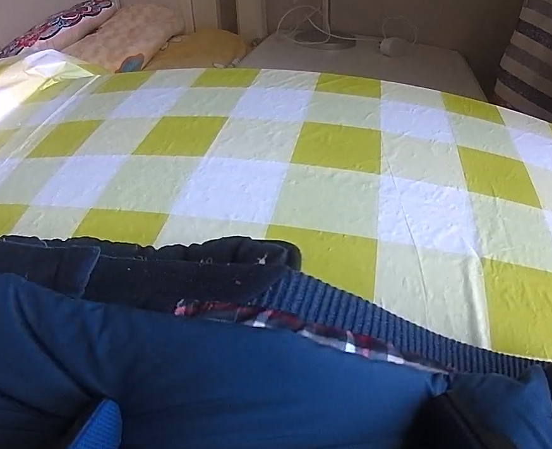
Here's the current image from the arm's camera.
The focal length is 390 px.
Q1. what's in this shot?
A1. A dark blue padded garment with a ribbed edge and a bit of plaid fabric lies on a green-and-white checked cover, with pillows and a white cable in the background.

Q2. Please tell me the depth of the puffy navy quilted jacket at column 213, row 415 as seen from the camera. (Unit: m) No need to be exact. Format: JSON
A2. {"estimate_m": 0.09}

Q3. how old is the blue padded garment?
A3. Can't tell from a photo.

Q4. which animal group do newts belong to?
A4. Newts are amphibians.

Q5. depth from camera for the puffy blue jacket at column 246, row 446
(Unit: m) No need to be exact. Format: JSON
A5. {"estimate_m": 0.08}

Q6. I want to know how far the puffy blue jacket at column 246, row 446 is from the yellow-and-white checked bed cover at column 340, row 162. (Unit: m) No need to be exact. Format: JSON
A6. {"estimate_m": 0.19}

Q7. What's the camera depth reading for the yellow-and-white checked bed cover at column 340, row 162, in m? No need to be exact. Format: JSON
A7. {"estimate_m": 0.24}

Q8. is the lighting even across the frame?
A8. No, the checked cover is brightly lit while the background is dimmer.

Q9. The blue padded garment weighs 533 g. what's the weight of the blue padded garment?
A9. It weighs 533 g.

